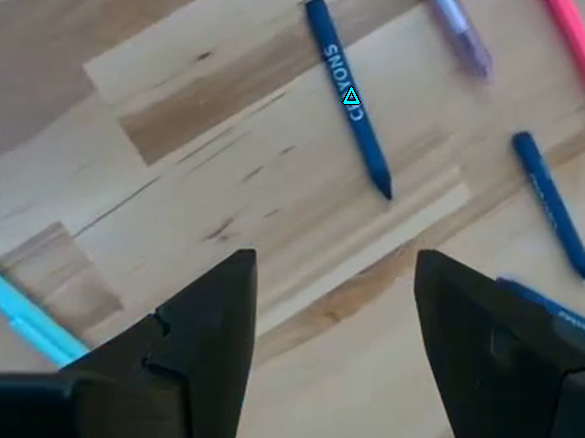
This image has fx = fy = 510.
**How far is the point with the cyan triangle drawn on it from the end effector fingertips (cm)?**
11.4 centimetres.

